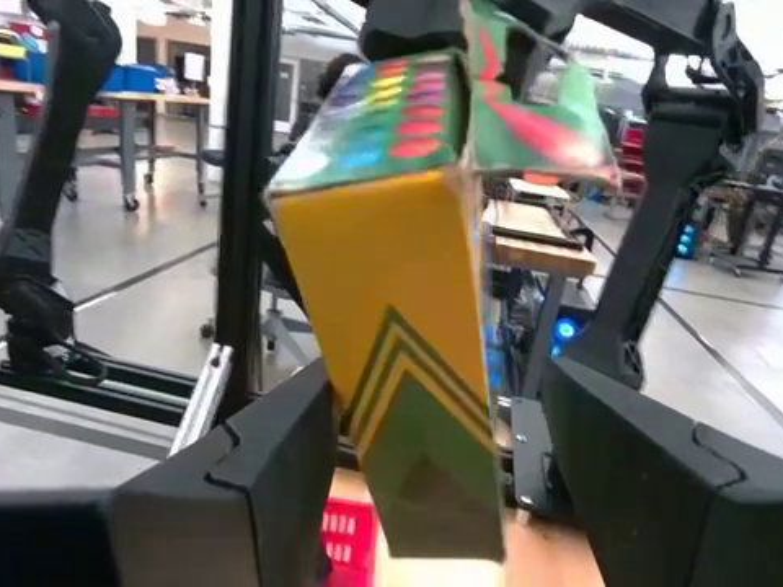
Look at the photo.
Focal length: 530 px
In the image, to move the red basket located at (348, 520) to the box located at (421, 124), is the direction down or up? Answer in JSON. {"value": "up"}
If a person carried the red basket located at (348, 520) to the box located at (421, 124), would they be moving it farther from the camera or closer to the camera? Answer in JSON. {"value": "closer"}
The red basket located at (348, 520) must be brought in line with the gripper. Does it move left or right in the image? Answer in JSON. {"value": "right"}
